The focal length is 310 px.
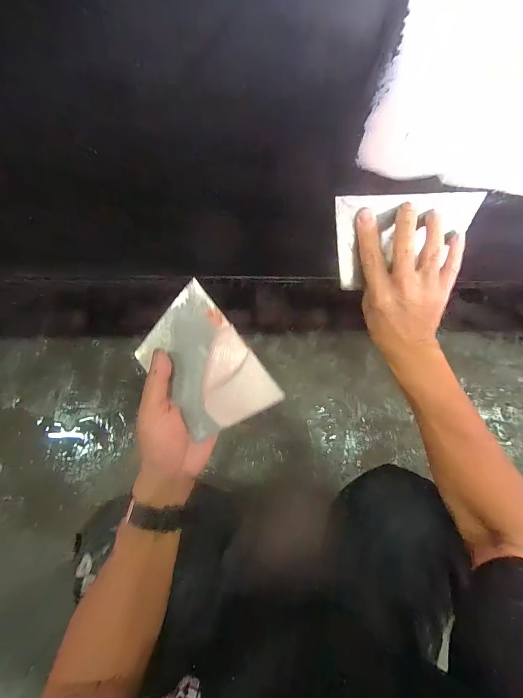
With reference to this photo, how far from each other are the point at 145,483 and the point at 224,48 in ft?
1.320

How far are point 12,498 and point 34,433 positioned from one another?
5.48 inches

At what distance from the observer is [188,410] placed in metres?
0.311

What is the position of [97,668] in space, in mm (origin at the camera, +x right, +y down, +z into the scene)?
(-150, 290, 283)

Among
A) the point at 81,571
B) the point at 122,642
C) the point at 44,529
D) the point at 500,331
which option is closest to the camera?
the point at 122,642

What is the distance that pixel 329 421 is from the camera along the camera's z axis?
78.5 centimetres

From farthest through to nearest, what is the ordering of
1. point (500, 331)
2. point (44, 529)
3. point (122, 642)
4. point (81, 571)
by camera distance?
point (500, 331), point (44, 529), point (81, 571), point (122, 642)

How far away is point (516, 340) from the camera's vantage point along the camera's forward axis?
0.867 meters

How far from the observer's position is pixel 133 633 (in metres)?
0.296

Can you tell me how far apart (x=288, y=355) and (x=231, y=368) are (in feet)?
1.751

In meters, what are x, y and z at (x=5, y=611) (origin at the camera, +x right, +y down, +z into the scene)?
(-0.518, 0.530, 0.628)

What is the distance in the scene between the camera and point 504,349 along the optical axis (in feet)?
2.877

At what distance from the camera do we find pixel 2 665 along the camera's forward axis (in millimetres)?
620

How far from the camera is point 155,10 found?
235 millimetres

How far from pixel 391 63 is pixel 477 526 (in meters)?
0.411

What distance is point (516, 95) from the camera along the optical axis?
0.345m

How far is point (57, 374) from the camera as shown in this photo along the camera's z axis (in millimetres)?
796

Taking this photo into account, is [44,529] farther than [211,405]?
Yes

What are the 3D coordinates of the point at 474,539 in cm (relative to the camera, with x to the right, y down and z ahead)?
(22.1, 19.7, 32.3)

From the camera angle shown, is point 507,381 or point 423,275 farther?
point 507,381

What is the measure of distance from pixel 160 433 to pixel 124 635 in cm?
19.6

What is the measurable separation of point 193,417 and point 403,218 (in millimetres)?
286

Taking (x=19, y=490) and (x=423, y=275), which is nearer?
(x=423, y=275)
